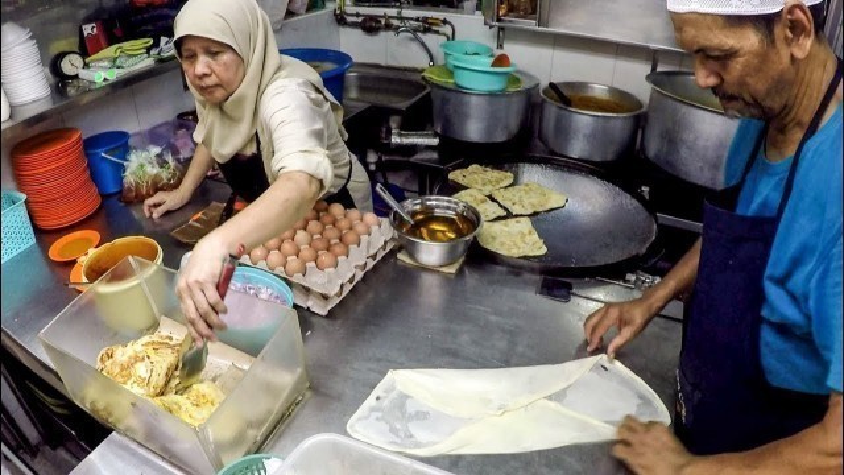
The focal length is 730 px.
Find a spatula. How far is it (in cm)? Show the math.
Position in the image: (187, 343)
Edge pixels: (180, 389), (234, 256)
Apparent size = √((234 - 180)² + (389 - 256)²) = 144 px
Real size ≈ 26.6 cm
Depth = focal length · real size / apparent size = 730 · 26.6 / 144 = 134.8 cm
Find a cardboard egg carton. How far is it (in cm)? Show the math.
Position in the image: (338, 277)
Edge pixels: (293, 293), (393, 242)
Apparent size = √((393 - 293)² + (293 - 242)²) = 112 px
Real size ≈ 24.6 cm
Depth = focal length · real size / apparent size = 730 · 24.6 / 112 = 160.3 cm
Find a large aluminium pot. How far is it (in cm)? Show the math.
Position in the image: (687, 129)
Edge pixels: (661, 71), (714, 189)
Apparent size = √((714 - 661)² + (189 - 71)²) = 129 px
Real size ≈ 37.7 cm
Depth = focal length · real size / apparent size = 730 · 37.7 / 129 = 213.3 cm
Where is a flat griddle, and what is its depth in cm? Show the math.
Position in the image: (576, 224)
Edge pixels: (445, 174), (653, 246)
Apparent size = √((653 - 445)² + (246 - 174)²) = 220 px
Real size ≈ 64.5 cm
Depth = focal length · real size / apparent size = 730 · 64.5 / 220 = 214.0 cm
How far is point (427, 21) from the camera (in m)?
2.881
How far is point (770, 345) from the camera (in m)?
1.172
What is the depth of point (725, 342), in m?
1.230
